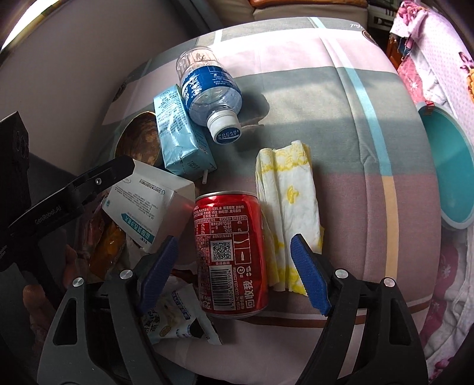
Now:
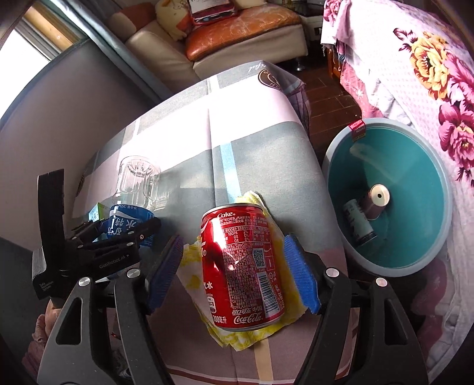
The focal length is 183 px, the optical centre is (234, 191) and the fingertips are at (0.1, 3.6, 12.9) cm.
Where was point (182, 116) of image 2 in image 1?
[287, 35]
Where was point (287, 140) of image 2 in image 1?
[400, 86]
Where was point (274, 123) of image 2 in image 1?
[387, 71]
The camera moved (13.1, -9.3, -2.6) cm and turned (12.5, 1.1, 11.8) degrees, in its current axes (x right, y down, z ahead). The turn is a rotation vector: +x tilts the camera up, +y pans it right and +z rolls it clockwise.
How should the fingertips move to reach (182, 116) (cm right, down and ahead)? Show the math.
In image 1: (287, 35)
Lens distortion: too large to triangulate
Estimated depth ≈ 30.2 cm
Right of the camera ≈ -9.4 cm
Down from the camera ≈ -13.5 cm
Offset = (right, down, depth) - fingertips = (-9.4, -13.5, 30.2) - (0.1, 3.6, 12.9) = (-9.5, -17.1, 17.3) cm
Between the fingers? no
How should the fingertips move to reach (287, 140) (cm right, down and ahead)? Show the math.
In image 1: (400, 86)
Lens distortion: too large to triangulate
Estimated depth ≈ 19.8 cm
Right of the camera ≈ 6.1 cm
Down from the camera ≈ -5.8 cm
Offset = (right, down, depth) - fingertips = (6.1, -5.8, 19.8) - (0.1, 3.6, 12.9) = (6.0, -9.4, 6.9) cm
Between the fingers? no
